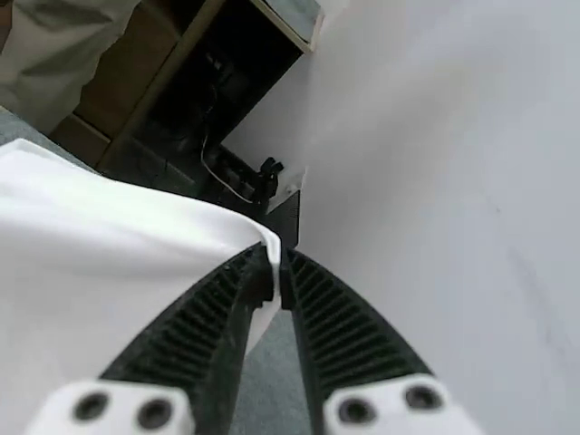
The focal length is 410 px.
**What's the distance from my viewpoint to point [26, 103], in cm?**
61.0 centimeters.

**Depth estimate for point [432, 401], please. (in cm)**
Close to 7.7 centimeters.

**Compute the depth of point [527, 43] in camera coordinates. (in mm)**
819 millimeters from the camera.

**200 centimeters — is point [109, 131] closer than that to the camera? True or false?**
true

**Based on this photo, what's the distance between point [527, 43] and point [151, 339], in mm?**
Roughly 961 millimeters in a straight line.

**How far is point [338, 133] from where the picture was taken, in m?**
1.259 meters.

